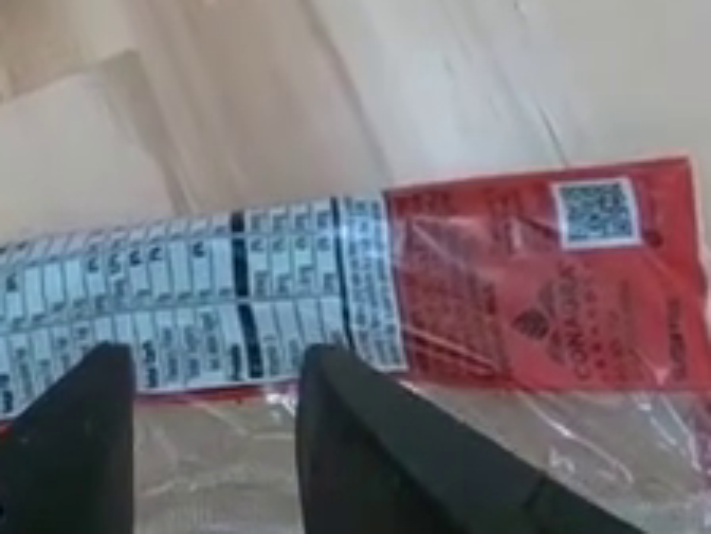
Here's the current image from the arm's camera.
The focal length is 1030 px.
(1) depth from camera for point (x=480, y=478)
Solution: 0.080 m
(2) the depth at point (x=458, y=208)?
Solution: 0.181 m
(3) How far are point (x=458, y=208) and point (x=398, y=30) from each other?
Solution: 0.042 m
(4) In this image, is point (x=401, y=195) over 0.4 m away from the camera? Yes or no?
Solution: no
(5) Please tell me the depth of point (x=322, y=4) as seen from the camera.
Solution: 0.203 m
